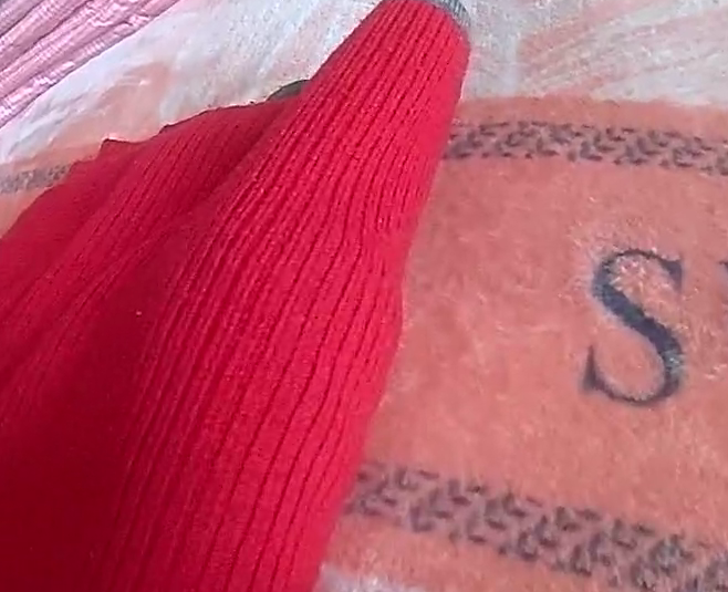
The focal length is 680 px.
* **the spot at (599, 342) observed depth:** 153 mm
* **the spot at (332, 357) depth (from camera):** 135 mm
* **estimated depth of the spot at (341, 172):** 155 mm
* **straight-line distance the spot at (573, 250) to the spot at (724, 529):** 78 mm
